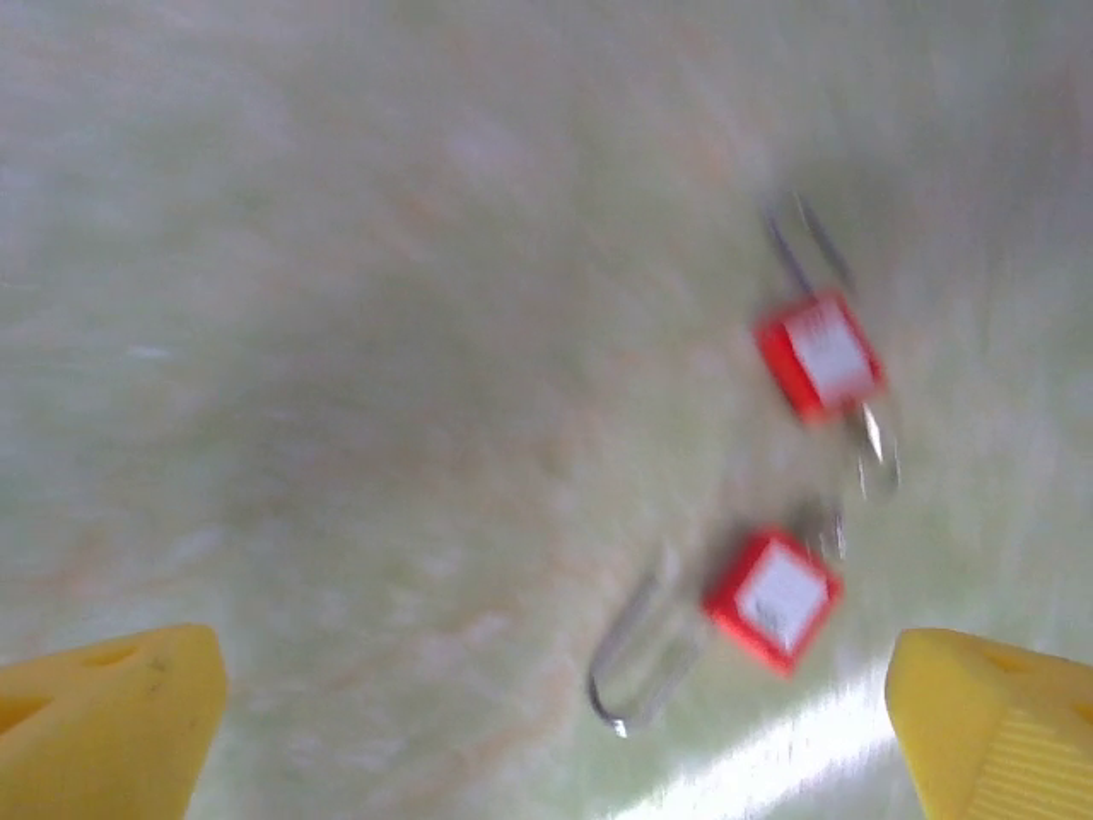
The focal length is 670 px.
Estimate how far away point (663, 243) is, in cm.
32.2
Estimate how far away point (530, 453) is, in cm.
29.3
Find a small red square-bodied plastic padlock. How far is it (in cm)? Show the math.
Location: (772, 602)
Endpoints: (743, 642), (809, 552)
Size in pixels = √((809 - 743)² + (642 - 552)²) = 112 px
Actual size ≈ 4.5 cm
Depth = focal length × actual size / size in pixels = 670 × 4.5 / 112 = 26.9 cm
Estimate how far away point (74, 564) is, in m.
0.27
